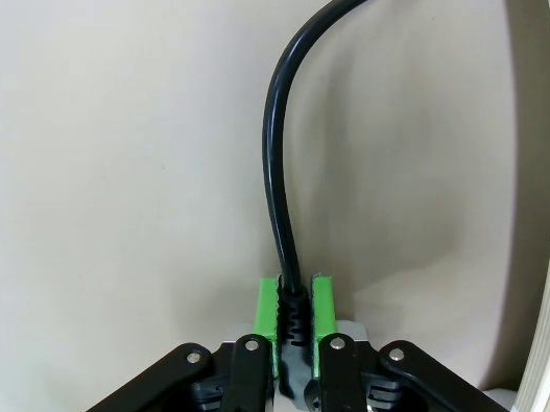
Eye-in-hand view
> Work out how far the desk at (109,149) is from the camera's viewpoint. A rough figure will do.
Looks like 0.15 meters.
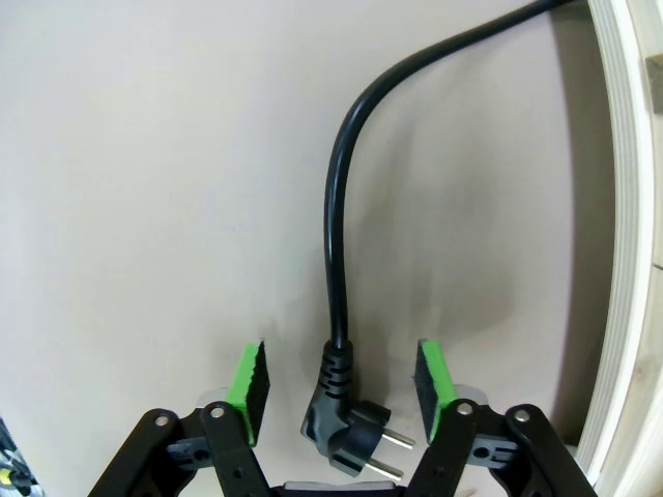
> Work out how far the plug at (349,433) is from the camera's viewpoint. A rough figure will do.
Looks like 0.15 meters.
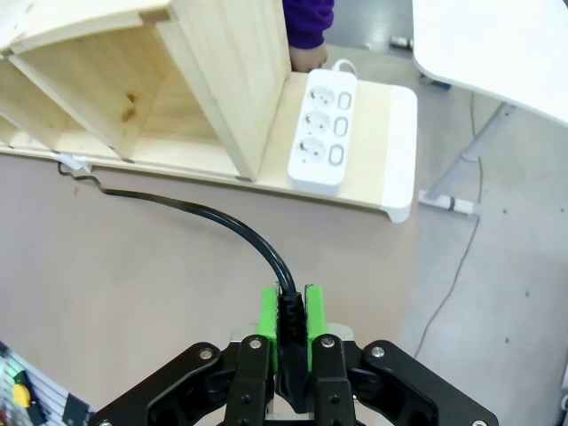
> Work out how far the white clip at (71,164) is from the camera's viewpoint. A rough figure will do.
Looks like 0.52 meters.
